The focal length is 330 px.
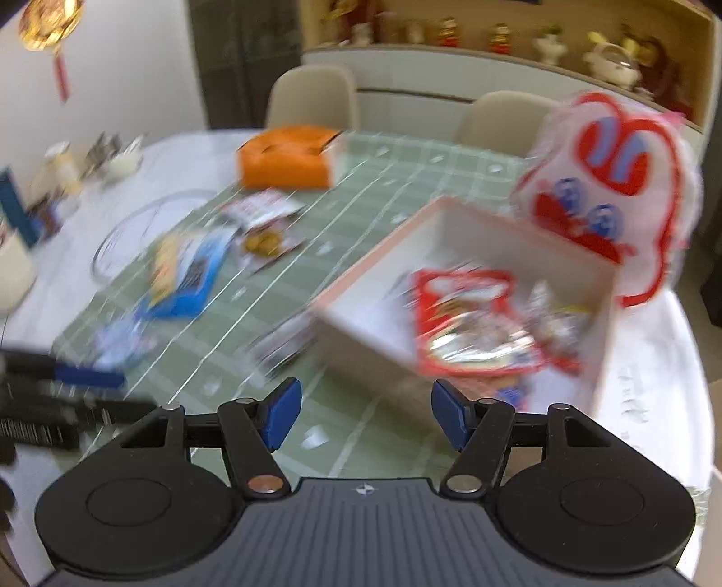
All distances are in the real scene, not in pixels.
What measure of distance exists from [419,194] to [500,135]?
0.440 meters

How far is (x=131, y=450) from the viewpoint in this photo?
57 millimetres

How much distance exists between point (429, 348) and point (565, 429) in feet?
0.543

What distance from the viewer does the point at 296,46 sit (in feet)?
3.868

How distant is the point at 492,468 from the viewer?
60 mm

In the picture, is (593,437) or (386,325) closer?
(593,437)

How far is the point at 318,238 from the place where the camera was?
15.25 inches

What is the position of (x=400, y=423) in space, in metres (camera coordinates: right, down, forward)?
(0.026, 0.083, 0.226)

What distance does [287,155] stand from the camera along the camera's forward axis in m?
0.444

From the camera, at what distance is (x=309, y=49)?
1.142 metres

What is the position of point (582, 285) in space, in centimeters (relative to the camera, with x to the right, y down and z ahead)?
(20.7, -1.9, 27.1)

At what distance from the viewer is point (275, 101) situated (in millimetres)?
1164

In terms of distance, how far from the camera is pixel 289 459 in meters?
0.210

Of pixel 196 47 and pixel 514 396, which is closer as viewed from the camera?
pixel 514 396

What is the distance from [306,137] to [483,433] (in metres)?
0.478

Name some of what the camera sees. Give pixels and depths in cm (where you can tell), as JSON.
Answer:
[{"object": "clear packet", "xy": [554, 316]}, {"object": "green checked mat", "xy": [361, 190], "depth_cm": 46.9}, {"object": "pink-rimmed box", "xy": [378, 325], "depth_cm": 28.7}, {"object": "red-and-white rabbit-face bag", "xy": [617, 199], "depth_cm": 23.4}, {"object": "red snack packet", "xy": [469, 316], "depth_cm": 25.6}]

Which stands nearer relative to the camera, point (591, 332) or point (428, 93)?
point (591, 332)
